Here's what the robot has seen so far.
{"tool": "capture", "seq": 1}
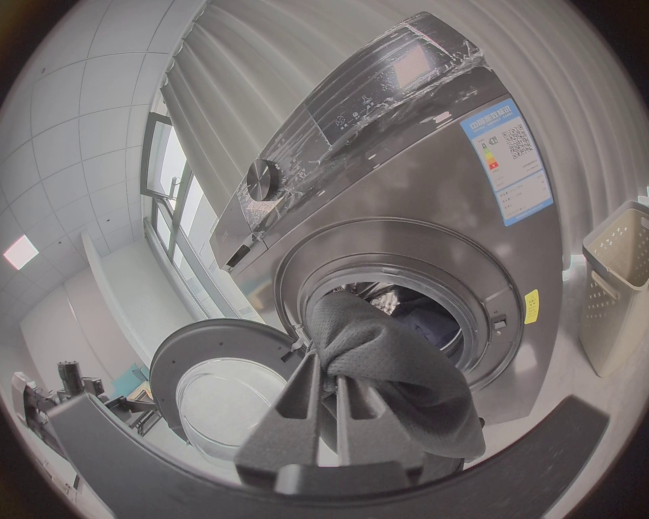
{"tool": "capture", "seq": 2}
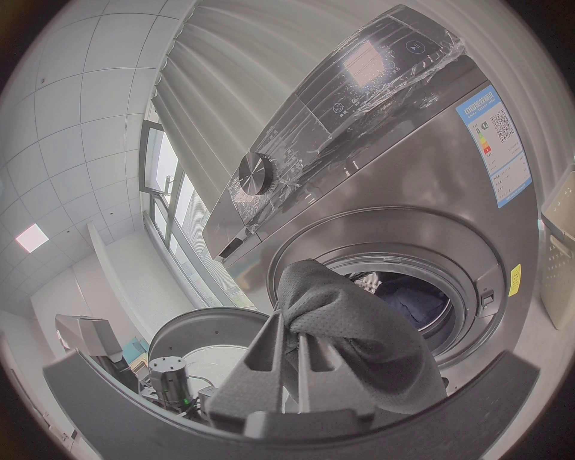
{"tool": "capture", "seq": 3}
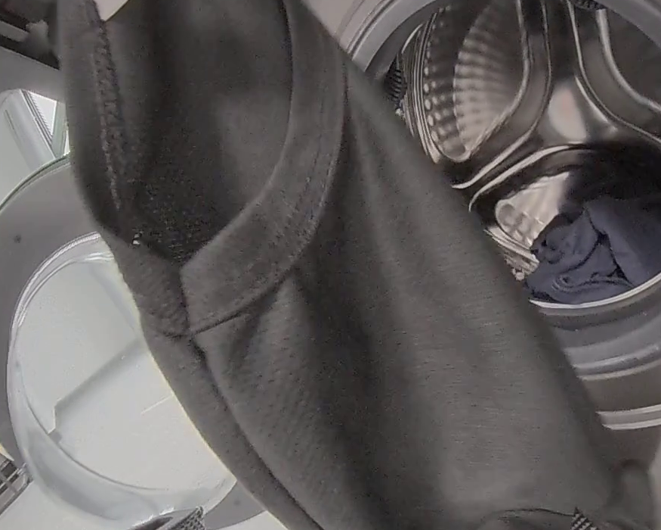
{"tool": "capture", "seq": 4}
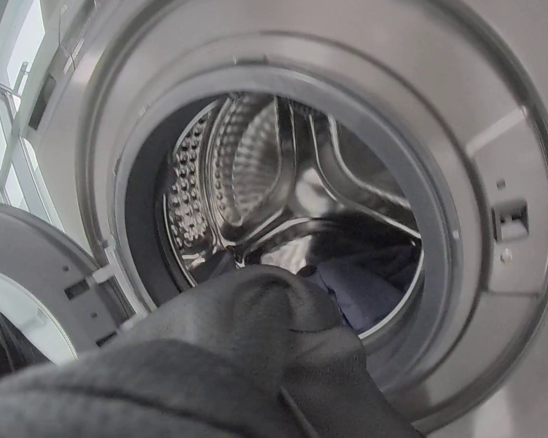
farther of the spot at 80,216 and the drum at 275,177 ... drum at 275,177
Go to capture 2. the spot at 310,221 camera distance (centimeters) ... 20.3
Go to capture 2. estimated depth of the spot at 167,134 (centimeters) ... 114.2
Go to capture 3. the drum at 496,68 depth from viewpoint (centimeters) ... 47.7
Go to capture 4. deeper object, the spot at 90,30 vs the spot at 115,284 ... spot at 115,284
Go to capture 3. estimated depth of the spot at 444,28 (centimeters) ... 51.0
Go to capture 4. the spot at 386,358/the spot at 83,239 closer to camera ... spot at 386,358
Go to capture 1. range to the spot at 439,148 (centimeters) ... 12.8
